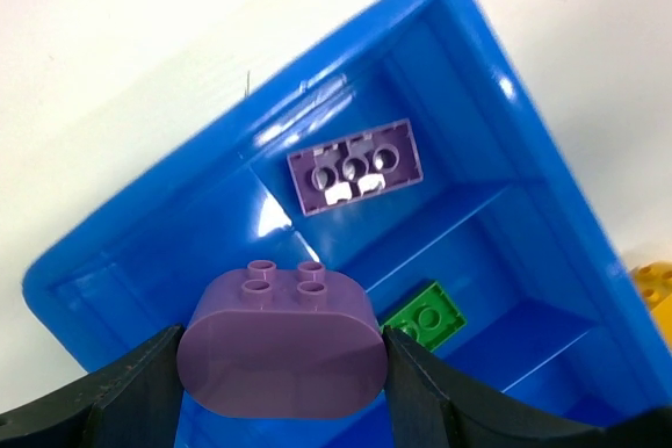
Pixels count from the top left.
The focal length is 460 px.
I need to center on the blue tray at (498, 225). Shift left or right?
right

How far forward, along the gripper's axis, is the blue tray from the tips of the jaws? In mm, please. Roughly is fine. Leave out the unit.
96

For the fingertips, which is closer: the purple oval brick at (279, 342) or the green brick at (431, 318)?
purple oval brick

